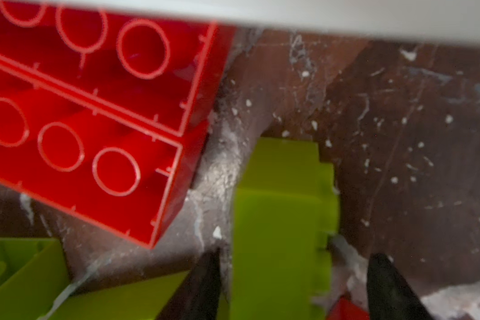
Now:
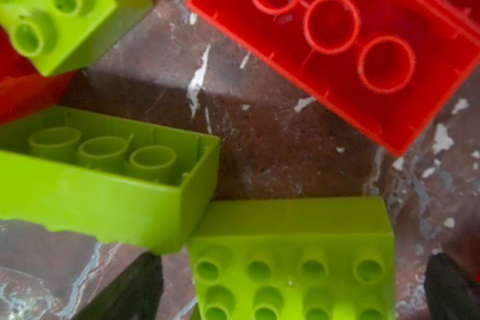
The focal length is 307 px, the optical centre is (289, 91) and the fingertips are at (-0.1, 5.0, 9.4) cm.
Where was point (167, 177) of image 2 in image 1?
out of view
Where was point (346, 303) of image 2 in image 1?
out of view
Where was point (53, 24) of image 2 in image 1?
out of view
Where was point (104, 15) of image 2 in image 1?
out of view
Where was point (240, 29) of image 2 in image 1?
out of view
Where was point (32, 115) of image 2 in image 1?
out of view
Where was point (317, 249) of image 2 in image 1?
out of view
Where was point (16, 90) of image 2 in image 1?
out of view
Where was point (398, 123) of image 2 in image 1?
[146, 218]
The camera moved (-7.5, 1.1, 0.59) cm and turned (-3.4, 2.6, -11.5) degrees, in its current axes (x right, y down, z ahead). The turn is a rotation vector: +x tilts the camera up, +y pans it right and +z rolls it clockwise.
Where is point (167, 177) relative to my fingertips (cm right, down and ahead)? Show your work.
Match in image 1: out of view, so can't triangulate
Depth ~ 9.0 cm
Right of the camera = (x - centre x) * depth / focal length = (167 - 289) * 9.0 / 307 = -3.6 cm
Down from the camera = (y - centre y) * depth / focal length = (177 - 91) * 9.0 / 307 = 2.5 cm
From the fingertips = (right, down, depth) - fingertips = (-3.6, 2.5, 9.0) - (-0.1, 5.0, 9.4) = (-3.5, -2.5, -0.4) cm
Between the fingers? no
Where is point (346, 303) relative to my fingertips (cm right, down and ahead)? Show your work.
Match in image 1: out of view, so can't triangulate
Depth ~ 9.4 cm
Right of the camera ~ 1.8 cm
Down from the camera ~ 6.1 cm
From the fingertips = (right, down, depth) - fingertips = (1.8, 6.1, 9.4) - (-0.1, 5.0, 9.4) = (1.9, 1.1, 0.0) cm
Between the fingers? yes
